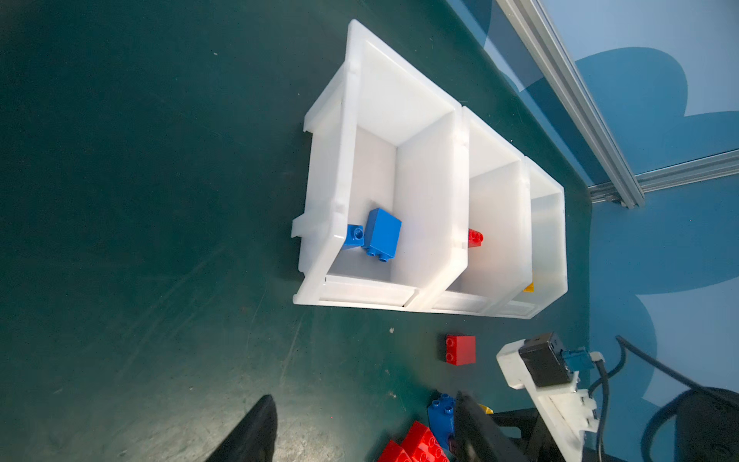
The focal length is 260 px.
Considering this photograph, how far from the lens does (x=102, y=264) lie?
15.0cm

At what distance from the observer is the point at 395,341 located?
270 mm

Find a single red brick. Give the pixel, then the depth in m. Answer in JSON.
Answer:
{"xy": [460, 349], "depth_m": 0.308}

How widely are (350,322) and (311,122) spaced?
0.547ft

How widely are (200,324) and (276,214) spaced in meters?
0.09

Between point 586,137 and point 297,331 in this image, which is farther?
point 586,137

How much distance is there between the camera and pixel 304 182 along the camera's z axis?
0.23 meters

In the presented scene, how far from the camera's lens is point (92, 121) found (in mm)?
152

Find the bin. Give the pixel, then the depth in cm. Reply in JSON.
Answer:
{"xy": [347, 120], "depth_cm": 16.2}

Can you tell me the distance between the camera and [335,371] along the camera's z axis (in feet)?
0.75

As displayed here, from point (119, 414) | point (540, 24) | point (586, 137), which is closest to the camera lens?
point (119, 414)

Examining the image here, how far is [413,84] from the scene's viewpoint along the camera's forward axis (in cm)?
21.1

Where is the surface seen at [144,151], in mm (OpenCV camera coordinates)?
(-141, -57, 165)

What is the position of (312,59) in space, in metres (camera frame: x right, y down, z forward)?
(-0.049, -0.162, 0.239)

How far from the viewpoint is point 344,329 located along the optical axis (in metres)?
0.24

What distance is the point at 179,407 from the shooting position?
0.540ft

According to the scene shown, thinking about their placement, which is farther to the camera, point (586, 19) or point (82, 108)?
point (586, 19)

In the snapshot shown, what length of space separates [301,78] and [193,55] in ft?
0.26

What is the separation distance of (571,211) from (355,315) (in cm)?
62.6
